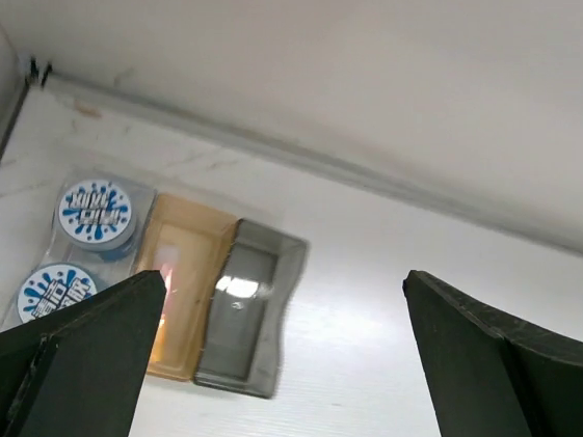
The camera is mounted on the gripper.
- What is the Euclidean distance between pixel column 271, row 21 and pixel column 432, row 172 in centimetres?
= 30.2
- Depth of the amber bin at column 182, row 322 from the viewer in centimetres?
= 41.8
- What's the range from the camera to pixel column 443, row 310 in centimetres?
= 11.3
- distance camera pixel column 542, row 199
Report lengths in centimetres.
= 54.6
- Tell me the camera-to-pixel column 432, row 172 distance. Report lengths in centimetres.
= 53.5
